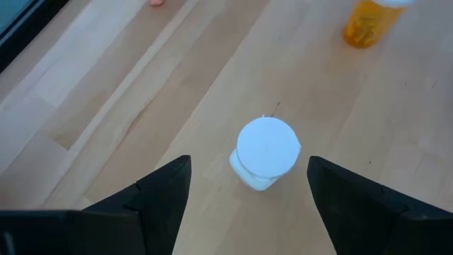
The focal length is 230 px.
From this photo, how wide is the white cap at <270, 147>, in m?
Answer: Around 0.039 m.
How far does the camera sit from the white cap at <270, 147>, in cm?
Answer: Around 14.5 cm.
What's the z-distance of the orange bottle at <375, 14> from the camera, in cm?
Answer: Around 20.7 cm.
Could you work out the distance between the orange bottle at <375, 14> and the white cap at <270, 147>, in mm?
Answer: Around 170 mm.
